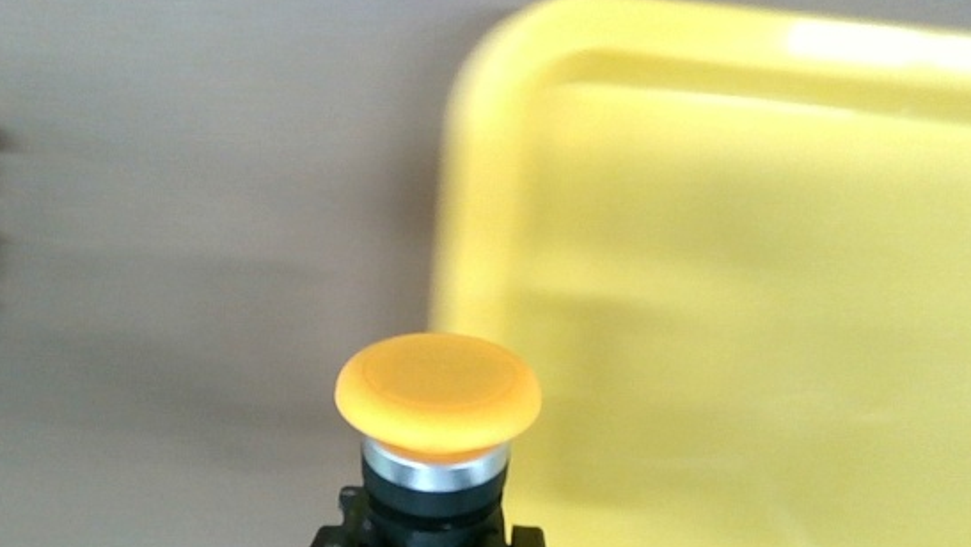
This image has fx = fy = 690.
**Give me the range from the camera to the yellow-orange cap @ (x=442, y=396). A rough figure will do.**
5 in

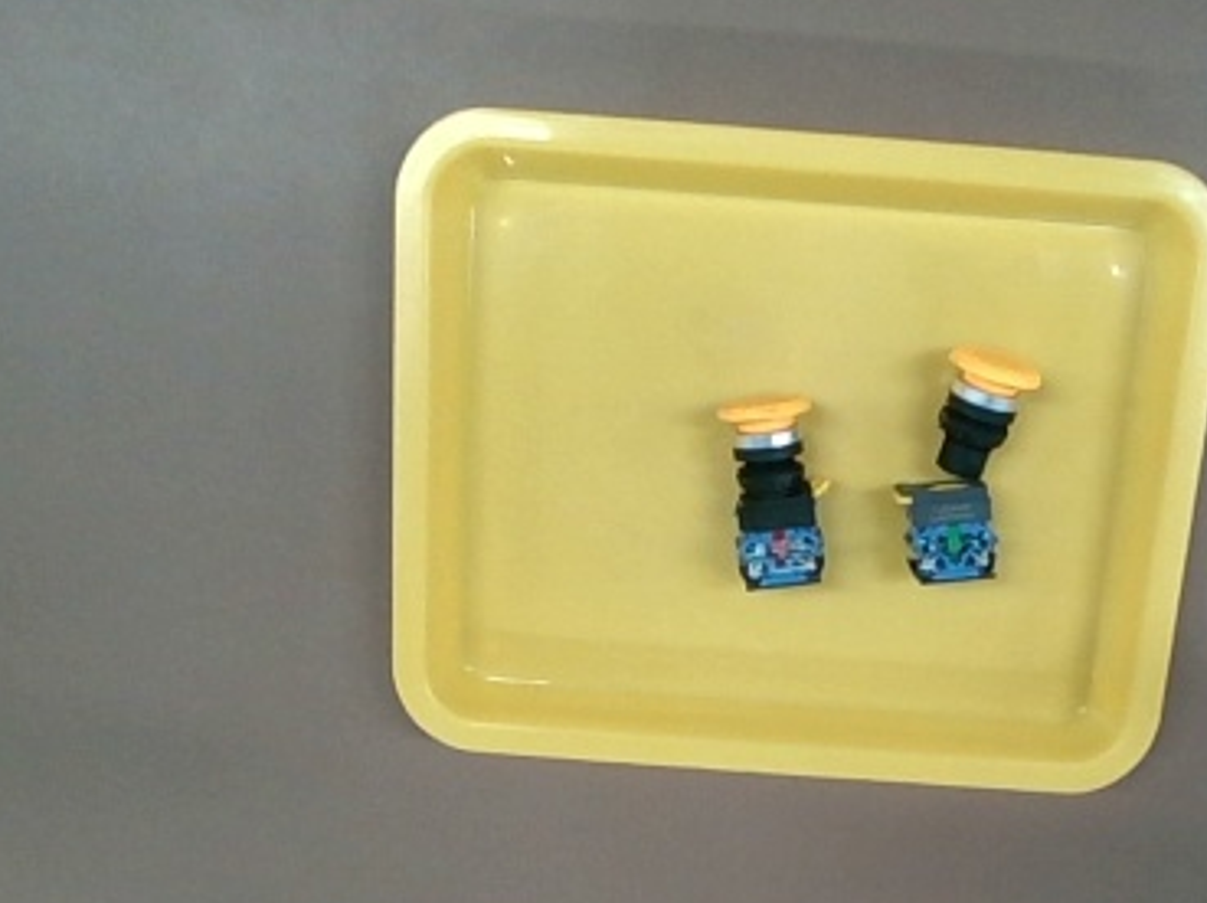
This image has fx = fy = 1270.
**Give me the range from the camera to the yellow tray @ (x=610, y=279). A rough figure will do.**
21 in

